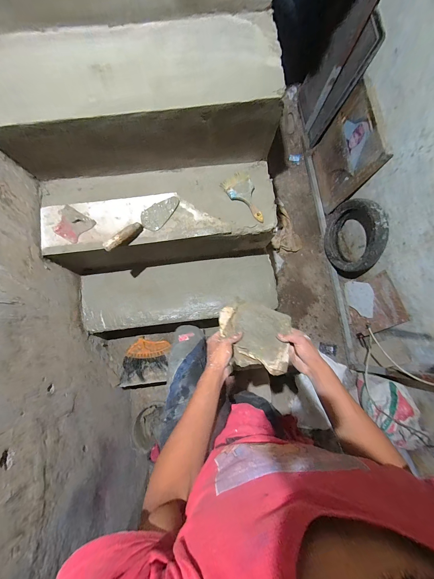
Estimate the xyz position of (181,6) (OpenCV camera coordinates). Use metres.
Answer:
(-0.102, -0.809, 0.676)

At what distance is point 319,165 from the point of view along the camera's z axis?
1.98m

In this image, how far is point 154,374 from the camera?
123.2 cm

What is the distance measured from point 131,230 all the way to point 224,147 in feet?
1.37

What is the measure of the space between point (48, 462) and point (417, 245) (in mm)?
1829

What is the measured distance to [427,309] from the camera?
1199mm

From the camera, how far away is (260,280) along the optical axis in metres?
1.08

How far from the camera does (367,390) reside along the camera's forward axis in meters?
1.44

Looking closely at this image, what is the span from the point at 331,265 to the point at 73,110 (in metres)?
1.73

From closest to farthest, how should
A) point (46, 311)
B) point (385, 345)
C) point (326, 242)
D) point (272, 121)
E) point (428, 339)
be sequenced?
point (272, 121) → point (46, 311) → point (428, 339) → point (385, 345) → point (326, 242)

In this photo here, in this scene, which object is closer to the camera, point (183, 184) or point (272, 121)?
point (272, 121)

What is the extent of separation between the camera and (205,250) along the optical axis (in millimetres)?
1022

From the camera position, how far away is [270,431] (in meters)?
0.53

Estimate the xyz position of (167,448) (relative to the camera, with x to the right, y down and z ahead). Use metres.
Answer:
(-0.089, 0.289, 0.428)

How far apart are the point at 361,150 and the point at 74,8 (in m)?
1.60

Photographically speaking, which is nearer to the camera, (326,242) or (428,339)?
(428,339)

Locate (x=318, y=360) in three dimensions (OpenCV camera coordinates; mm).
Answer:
(246, 172, 570)

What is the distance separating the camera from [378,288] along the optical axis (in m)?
1.52

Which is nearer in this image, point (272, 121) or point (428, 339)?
point (272, 121)

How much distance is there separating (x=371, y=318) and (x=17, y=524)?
1.86 meters

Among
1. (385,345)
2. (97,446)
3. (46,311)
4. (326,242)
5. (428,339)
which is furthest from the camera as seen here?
(326,242)

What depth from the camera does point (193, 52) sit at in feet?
2.26

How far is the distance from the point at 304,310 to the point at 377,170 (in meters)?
1.01
